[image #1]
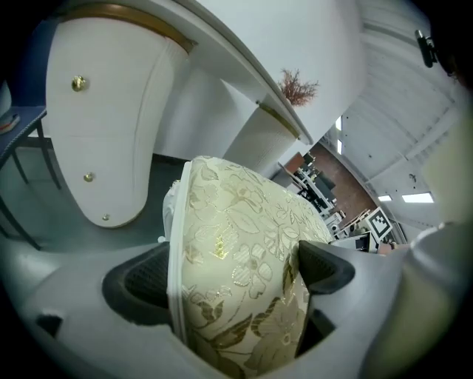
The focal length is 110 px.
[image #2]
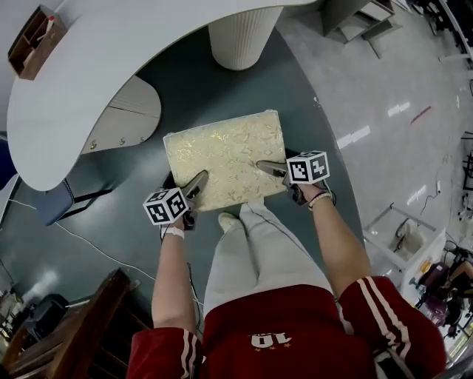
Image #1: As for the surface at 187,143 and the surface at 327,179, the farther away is the surface at 327,179.
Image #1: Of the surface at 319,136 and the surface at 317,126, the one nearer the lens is the surface at 317,126.
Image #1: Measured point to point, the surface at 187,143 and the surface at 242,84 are 0.6 meters apart.
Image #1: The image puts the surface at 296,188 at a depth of 1.4 meters.
